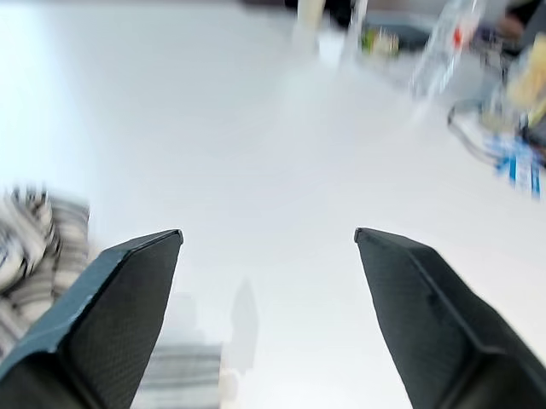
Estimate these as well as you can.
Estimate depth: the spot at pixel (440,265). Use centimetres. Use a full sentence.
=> The distance from the camera to the spot at pixel (440,265) is 6.5 centimetres.
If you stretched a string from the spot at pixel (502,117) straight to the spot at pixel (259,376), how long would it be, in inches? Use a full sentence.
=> The real-world distance between the spot at pixel (502,117) and the spot at pixel (259,376) is approximately 26.0 inches.
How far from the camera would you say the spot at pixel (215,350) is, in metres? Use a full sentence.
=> Along the camera's viewing axis, the spot at pixel (215,350) is 0.197 metres out.
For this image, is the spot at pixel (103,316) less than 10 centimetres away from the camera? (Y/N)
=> Y.
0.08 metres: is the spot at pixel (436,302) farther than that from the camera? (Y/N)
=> N.
